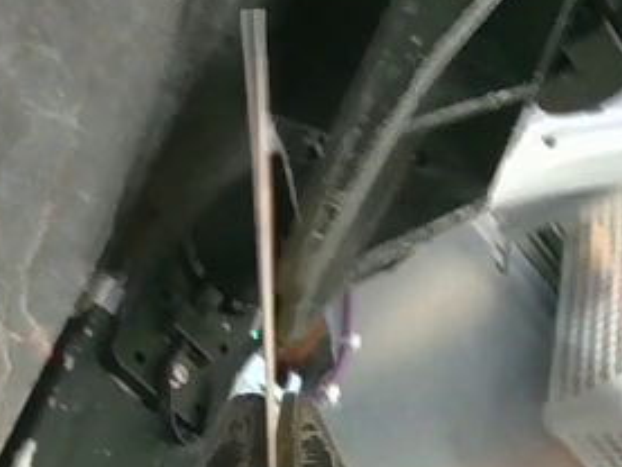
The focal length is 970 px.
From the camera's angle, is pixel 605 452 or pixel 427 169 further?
pixel 605 452

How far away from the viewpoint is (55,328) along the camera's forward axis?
1.338ft

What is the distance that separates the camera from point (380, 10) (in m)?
0.186

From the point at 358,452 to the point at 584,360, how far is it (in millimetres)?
267

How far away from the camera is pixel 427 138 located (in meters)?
0.180

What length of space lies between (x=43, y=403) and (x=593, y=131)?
259mm

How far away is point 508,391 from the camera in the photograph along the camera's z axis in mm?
716

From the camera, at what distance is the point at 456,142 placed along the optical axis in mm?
183

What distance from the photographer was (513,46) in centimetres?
17.5

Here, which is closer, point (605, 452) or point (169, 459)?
point (169, 459)

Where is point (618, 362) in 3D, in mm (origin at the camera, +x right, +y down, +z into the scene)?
(222, 94, 703)

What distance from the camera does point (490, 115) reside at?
0.593 feet

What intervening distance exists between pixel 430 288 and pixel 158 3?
10.58 inches

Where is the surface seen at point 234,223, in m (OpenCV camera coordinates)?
(-0.036, -0.004, 0.454)

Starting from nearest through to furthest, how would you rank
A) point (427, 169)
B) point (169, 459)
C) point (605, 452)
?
point (427, 169) < point (169, 459) < point (605, 452)

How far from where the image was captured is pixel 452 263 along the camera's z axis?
0.729m

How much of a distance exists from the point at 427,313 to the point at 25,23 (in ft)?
1.094

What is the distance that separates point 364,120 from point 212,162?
27 millimetres

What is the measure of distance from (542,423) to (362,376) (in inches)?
9.08

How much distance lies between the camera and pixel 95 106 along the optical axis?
487 millimetres

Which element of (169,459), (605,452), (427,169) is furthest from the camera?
(605,452)

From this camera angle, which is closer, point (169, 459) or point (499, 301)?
point (169, 459)

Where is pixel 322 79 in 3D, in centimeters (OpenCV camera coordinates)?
(0.2, -3.0, 19.5)
